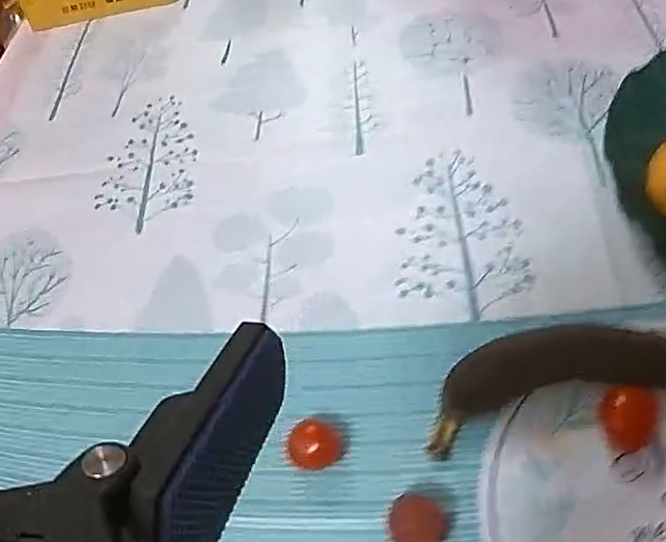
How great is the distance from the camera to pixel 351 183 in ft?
1.410

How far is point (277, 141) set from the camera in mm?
459

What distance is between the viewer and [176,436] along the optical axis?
0.302ft

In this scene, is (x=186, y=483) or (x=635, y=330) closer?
(x=186, y=483)

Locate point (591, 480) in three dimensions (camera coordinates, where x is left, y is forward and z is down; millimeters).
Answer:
(-131, 309, 116)

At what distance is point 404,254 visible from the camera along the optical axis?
0.397m

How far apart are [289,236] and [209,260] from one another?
0.057m

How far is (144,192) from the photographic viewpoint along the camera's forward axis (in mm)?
457

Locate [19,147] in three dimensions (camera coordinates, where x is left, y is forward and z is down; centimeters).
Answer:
(28.1, 50.8, -9.4)

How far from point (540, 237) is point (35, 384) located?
1.141 feet

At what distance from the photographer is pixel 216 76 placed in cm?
50.6

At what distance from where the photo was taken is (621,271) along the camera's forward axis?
0.363m

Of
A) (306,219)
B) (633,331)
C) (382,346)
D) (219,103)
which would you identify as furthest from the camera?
(219,103)

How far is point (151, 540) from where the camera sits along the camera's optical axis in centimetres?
7.6

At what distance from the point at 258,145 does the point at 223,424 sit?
15.00 inches

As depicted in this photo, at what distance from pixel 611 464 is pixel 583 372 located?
0.055 meters

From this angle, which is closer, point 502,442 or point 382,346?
point 502,442

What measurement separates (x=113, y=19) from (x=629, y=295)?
0.527 meters

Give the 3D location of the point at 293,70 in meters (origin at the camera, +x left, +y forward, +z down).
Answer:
(0.035, 0.494, -0.158)

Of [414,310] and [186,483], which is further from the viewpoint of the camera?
[414,310]

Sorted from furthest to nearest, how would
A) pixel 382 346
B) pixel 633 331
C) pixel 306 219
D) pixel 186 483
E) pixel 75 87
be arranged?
1. pixel 75 87
2. pixel 306 219
3. pixel 382 346
4. pixel 633 331
5. pixel 186 483

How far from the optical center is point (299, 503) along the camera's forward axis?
334 mm

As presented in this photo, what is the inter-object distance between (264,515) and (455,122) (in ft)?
0.964
